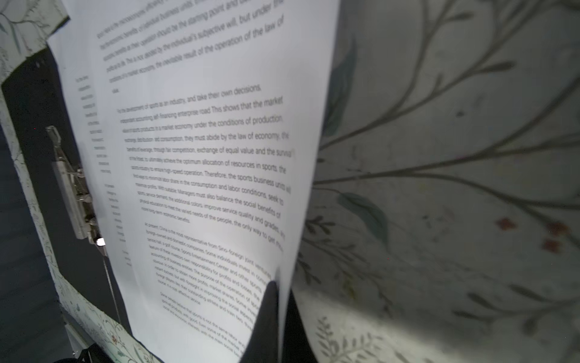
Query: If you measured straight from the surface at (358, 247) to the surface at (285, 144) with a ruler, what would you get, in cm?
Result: Best guess: 5.1 cm.
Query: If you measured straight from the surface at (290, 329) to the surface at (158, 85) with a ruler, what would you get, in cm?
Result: Best guess: 12.5 cm.
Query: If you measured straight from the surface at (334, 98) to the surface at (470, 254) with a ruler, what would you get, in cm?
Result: Best guess: 6.7 cm.
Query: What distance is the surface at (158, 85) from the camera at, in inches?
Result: Around 4.4 in.
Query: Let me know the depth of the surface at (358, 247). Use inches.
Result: Approximately 3.4 in.
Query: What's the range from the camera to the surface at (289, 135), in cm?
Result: Its depth is about 8.6 cm.
